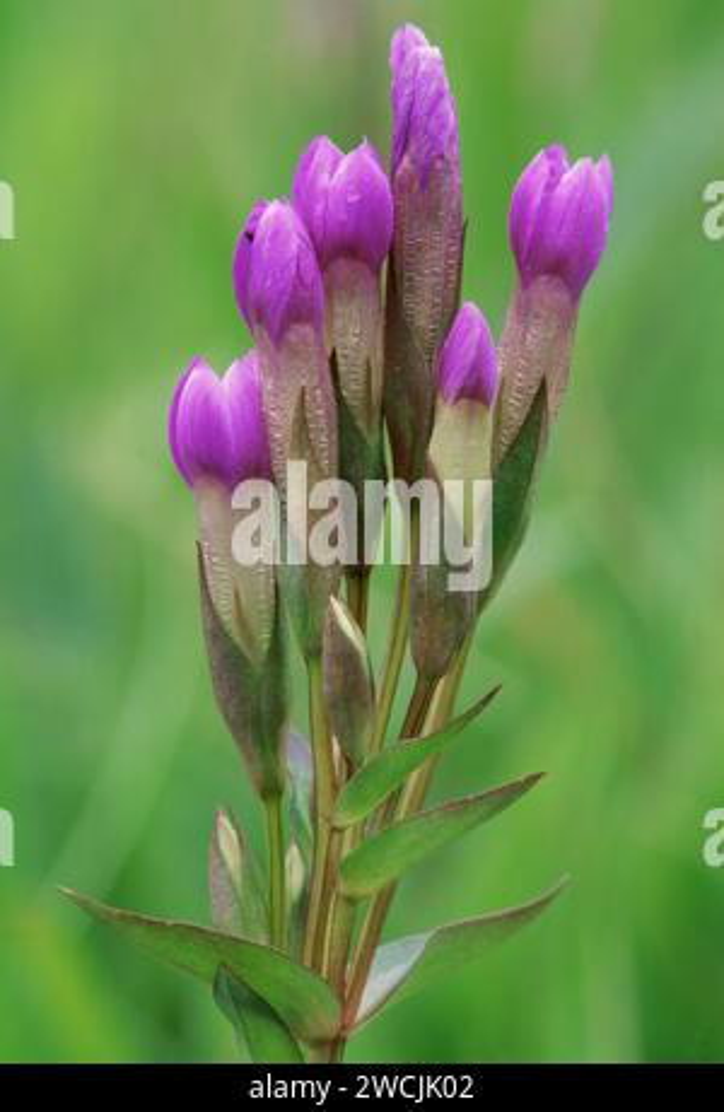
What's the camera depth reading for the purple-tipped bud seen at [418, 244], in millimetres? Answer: 302 mm
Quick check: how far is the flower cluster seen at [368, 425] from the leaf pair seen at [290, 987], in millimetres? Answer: 59 mm
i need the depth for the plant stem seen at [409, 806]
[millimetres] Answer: 307 mm
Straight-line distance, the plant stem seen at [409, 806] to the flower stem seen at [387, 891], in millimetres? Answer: 9 mm
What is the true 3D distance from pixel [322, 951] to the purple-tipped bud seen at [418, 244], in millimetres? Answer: 76 mm
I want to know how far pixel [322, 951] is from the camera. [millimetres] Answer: 305 mm
